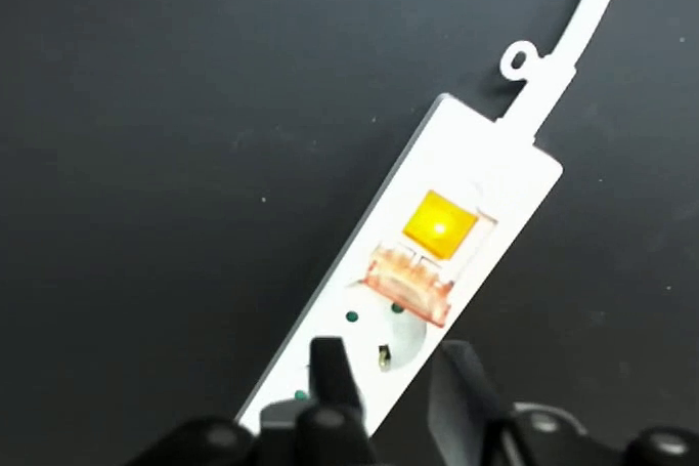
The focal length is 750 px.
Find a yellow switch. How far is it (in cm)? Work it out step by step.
Pixel: (442, 223)
Endpoints: (416, 210), (462, 241)
Span in pixels = √((462 − 416)² + (241 − 210)²) = 55 px
Actual span ≈ 2.1 cm
Depth = focal length × actual span / span in pixels = 750 × 2.1 / 55 = 28.6 cm
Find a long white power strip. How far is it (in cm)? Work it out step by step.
Pixel: (470, 182)
Endpoints: (401, 156), (520, 232)
Span in pixels = √((520 − 401)² + (232 − 156)²) = 141 px
Actual span ≈ 5.2 cm
Depth = focal length × actual span / span in pixels = 750 × 5.2 / 141 = 27.7 cm
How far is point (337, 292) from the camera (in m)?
0.30
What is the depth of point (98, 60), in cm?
31.9
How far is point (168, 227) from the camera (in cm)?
33.7
